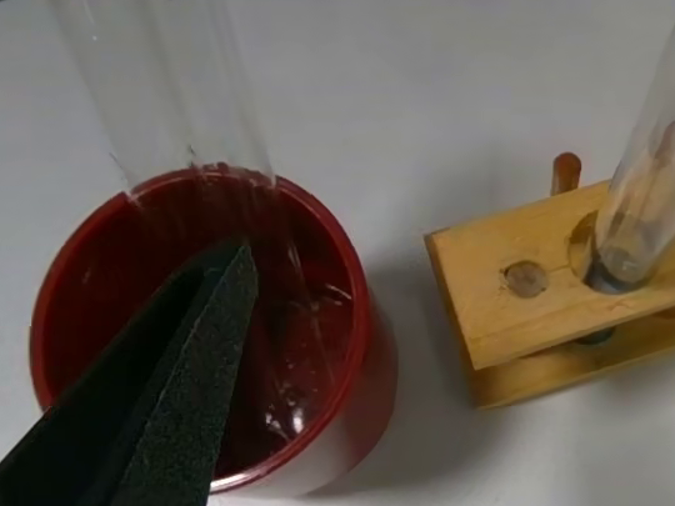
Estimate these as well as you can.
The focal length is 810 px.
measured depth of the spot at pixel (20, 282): 325 mm
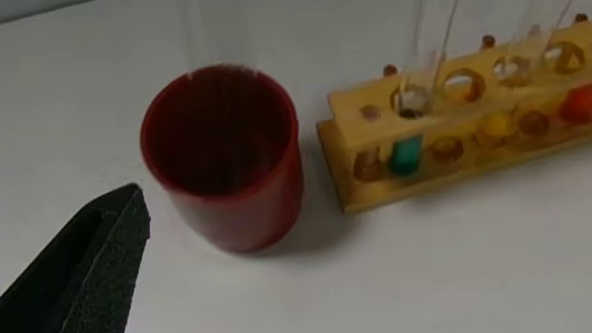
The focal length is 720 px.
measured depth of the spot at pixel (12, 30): 547 mm
